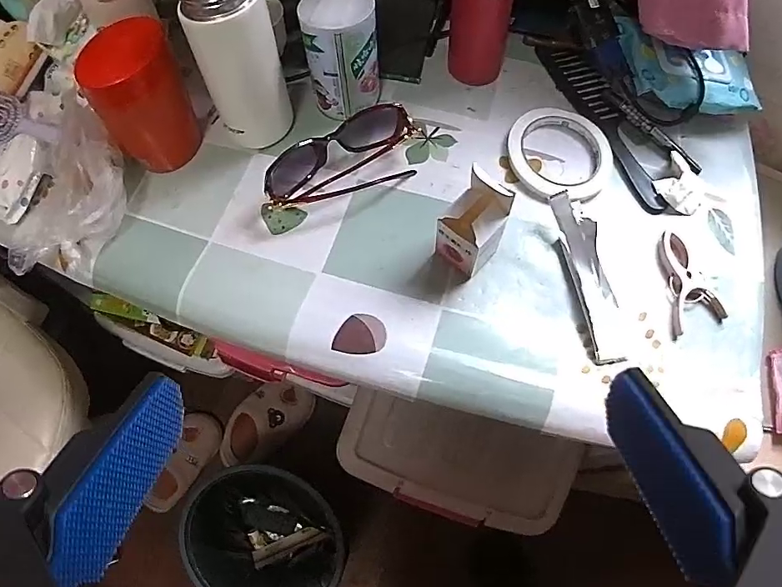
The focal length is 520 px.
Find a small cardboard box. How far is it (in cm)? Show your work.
Pixel: (473, 226)
Endpoints: (450, 207), (500, 239)
Size in the image = √((500 - 450)² + (239 - 207)²) = 59 px
Real size ≈ 4.4 cm
Distance from the camera = focal length × real size / size in the image = 520 × 4.4 / 59 = 38.8 cm
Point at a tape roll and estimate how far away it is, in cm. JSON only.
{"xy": [543, 117], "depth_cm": 48.4}
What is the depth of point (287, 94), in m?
0.46
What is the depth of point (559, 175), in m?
0.46
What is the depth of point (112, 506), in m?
0.08
